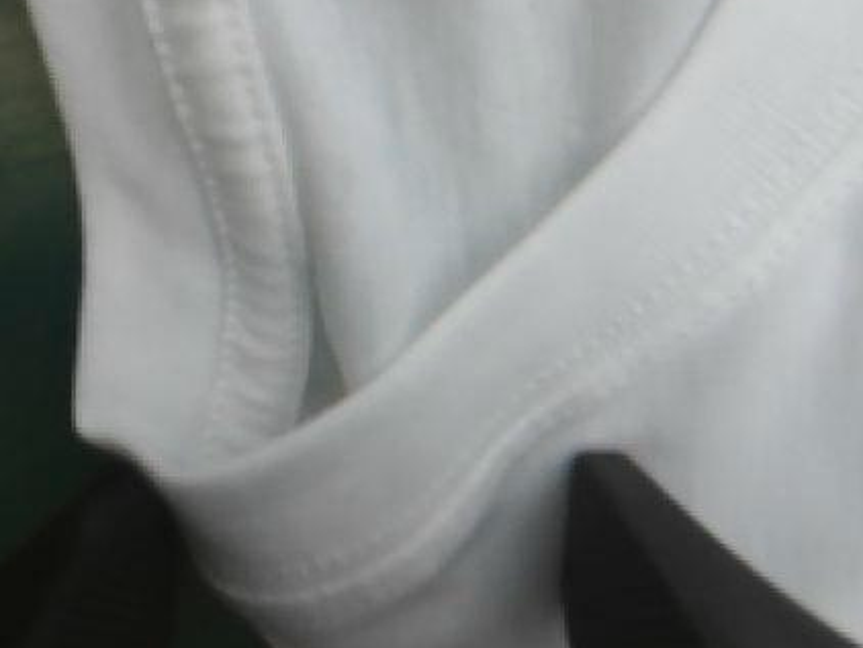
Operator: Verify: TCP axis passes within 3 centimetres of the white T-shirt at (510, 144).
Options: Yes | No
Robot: No
